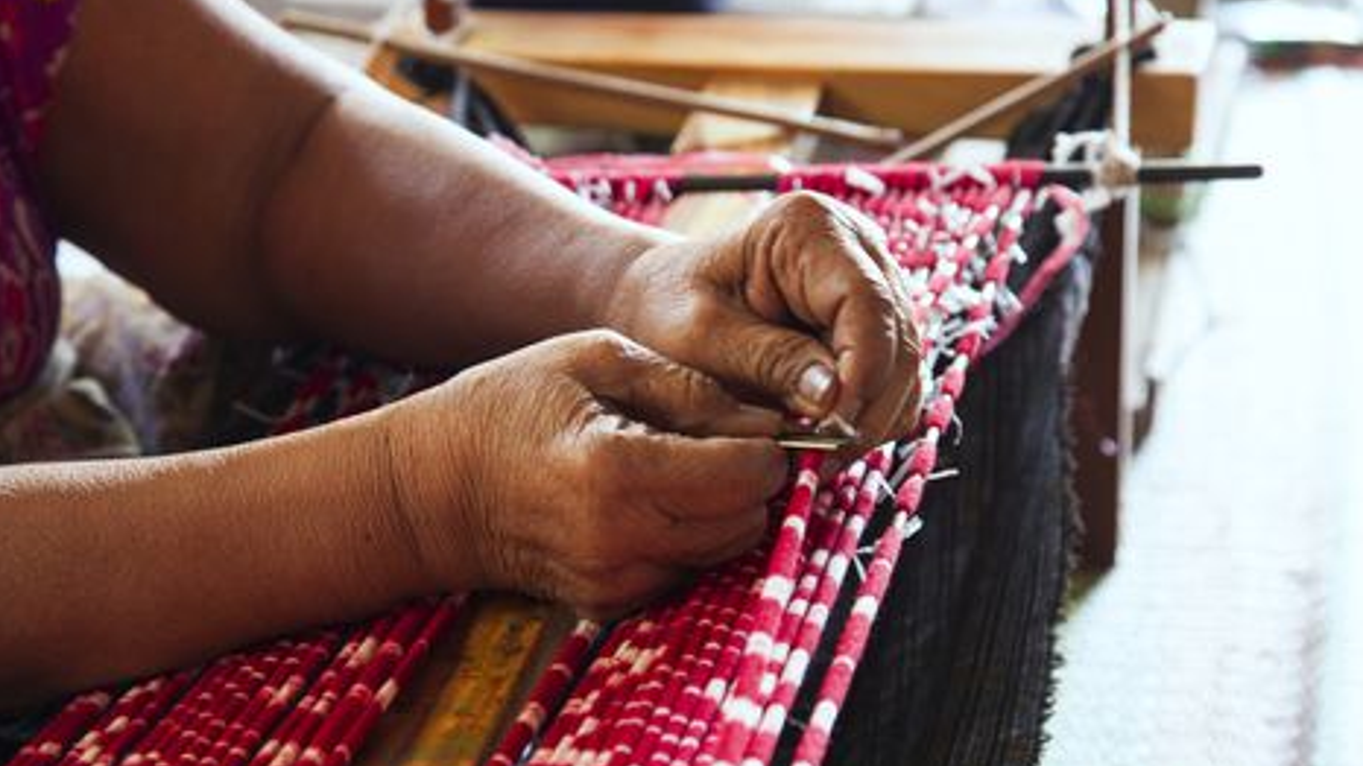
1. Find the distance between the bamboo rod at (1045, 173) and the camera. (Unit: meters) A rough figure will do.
1.4
